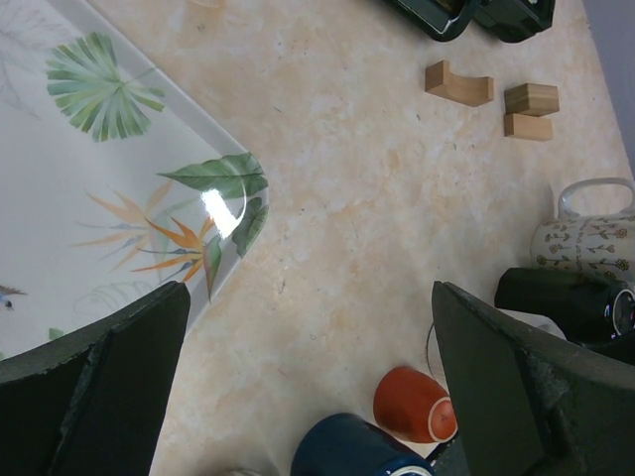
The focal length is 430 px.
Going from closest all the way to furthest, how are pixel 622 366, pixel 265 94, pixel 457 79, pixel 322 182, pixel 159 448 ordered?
pixel 622 366, pixel 159 448, pixel 265 94, pixel 322 182, pixel 457 79

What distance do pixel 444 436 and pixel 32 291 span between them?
329 millimetres

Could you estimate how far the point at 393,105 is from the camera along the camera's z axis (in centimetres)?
41.7

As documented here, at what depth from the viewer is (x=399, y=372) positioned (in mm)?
400

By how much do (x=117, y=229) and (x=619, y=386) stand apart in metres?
0.28

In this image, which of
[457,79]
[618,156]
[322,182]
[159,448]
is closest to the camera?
[159,448]

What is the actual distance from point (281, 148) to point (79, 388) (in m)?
0.29

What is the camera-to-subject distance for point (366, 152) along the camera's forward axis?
0.40 meters

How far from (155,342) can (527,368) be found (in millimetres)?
92

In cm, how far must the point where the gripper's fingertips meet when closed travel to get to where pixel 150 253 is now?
18.4

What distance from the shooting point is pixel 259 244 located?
0.34 meters

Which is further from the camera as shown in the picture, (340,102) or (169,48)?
(340,102)

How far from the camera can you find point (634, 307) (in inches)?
16.37

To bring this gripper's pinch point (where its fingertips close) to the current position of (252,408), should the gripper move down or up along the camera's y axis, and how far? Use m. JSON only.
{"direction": "down", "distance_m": 0.114}

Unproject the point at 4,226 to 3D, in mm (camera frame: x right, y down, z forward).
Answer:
(-187, -7, 250)

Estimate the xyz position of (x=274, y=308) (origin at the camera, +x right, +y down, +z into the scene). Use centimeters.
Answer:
(-3.5, 5.7, 34.6)

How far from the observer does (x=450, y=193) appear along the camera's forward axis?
0.45m

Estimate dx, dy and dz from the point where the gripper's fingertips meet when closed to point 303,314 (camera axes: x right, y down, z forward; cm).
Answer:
(-0.9, 4.5, 21.0)

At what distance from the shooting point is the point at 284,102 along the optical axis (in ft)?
1.17

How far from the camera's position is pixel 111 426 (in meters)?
0.09

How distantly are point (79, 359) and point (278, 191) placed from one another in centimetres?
27.8

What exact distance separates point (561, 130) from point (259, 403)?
0.51m

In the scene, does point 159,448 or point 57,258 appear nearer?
point 57,258

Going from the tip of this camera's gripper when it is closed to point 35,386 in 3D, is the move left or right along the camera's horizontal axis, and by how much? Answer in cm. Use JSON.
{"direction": "left", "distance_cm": 4.1}

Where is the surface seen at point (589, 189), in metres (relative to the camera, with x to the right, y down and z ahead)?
(0.363, -0.064, 0.574)

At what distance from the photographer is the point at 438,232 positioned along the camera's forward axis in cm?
44.2

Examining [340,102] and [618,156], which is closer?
[340,102]
